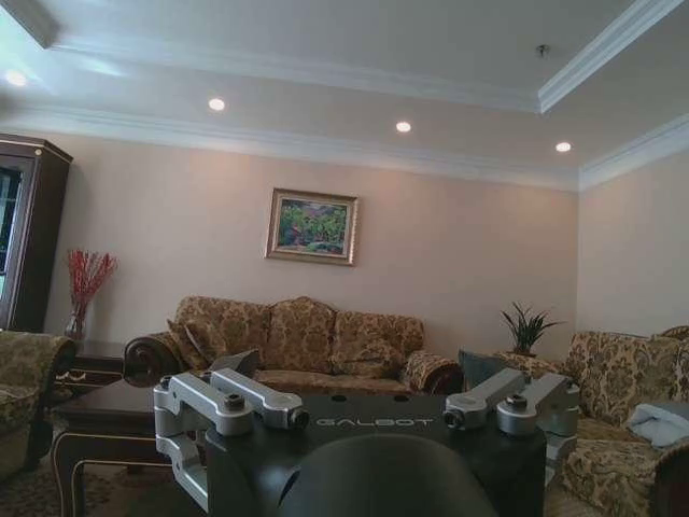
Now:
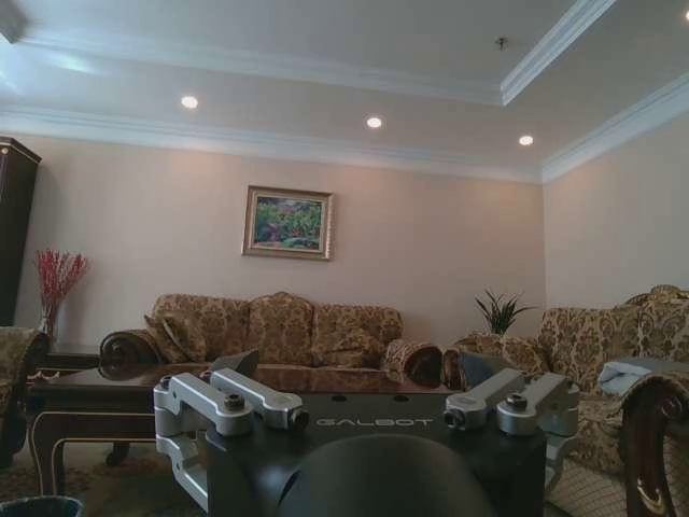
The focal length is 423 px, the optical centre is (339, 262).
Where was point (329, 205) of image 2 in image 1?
[355, 209]
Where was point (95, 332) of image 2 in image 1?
[121, 332]
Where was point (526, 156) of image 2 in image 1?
[563, 163]
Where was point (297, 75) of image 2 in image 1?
[325, 81]
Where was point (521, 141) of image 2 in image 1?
[558, 148]
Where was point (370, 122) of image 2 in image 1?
[399, 126]
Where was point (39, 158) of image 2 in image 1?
[71, 158]
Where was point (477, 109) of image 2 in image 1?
[512, 116]
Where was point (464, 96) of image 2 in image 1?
[499, 103]
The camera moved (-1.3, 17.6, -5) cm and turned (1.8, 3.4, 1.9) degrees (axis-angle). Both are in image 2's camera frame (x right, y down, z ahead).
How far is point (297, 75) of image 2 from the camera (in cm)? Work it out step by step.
Same point in image 1: (325, 81)
Lens distortion: small
With the camera's turn undone = (325, 81) rotated by (-1.8, -3.4, -1.9) degrees = (294, 97)
Parallax in y = 97 - 75 = 22 px
Pixels from centre = 97 - 262 = -165 px
Depth = (focal length * move down - pixels from centre * move ahead) / parallax = (423 * 17.6 - (-165) * (-5)) / 22 = (7444.8 - 825) / 22 = 6619.8 / 22 = 300.9 cm
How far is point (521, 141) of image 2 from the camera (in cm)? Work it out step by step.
Same point in image 1: (558, 148)
Lens distortion: small
With the camera's turn undone = (558, 148) rotated by (-1.8, -3.4, -1.9) degrees = (522, 159)
Parallax in y = 159 - 141 = 18 px
Pixels from centre = 159 - 262 = -103 px
Depth = (focal length * move down - pixels from centre * move ahead) / parallax = (423 * 17.6 - (-103) * (-5)) / 18 = (7444.8 - 515) / 18 = 6929.8 / 18 = 385.0 cm
